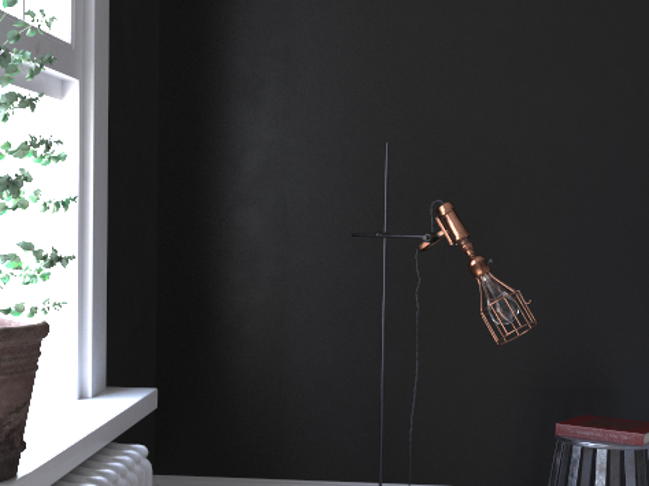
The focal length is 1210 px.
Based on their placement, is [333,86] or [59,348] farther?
[333,86]

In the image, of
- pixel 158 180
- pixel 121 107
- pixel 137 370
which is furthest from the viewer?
pixel 158 180

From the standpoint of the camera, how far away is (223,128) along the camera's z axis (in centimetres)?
534

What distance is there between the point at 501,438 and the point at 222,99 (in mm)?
1919

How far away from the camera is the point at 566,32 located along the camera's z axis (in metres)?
5.22

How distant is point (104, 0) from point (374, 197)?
1.77 meters

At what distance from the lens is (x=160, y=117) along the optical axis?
5357mm

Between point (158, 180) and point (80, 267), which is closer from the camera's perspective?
point (80, 267)

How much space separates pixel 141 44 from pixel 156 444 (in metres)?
1.76

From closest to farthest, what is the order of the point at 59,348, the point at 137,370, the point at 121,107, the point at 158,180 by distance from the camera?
the point at 59,348, the point at 121,107, the point at 137,370, the point at 158,180

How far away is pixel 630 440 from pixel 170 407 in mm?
2025

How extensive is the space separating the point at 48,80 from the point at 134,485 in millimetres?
1214

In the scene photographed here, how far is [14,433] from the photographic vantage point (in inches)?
102

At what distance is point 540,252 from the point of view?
524cm

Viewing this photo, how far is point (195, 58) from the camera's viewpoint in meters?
5.34

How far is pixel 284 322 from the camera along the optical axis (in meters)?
5.33

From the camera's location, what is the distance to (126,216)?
481 cm

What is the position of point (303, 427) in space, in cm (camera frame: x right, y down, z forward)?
(-9, 82, 534)

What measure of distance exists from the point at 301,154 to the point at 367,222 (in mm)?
415

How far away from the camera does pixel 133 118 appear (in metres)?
4.90

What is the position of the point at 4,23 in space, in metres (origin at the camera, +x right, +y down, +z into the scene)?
(-0.80, -0.55, 3.05)

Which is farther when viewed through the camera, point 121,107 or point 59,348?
point 121,107

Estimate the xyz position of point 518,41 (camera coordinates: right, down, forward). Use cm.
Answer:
(83, -86, 523)
